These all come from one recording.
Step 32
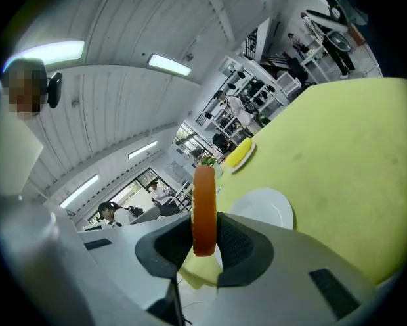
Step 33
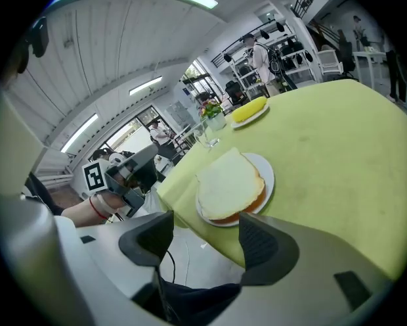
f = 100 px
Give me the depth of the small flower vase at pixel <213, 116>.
0.4 m

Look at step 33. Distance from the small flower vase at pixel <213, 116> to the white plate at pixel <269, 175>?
0.4 m

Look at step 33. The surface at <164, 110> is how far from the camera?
4.1 m

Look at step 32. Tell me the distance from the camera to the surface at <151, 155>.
4.6 m

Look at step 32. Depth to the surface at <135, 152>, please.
2.6 m

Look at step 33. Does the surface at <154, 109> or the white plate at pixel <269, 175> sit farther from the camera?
the surface at <154, 109>

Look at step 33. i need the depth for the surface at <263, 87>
1.5 m

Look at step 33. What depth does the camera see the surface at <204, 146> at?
0.4 m

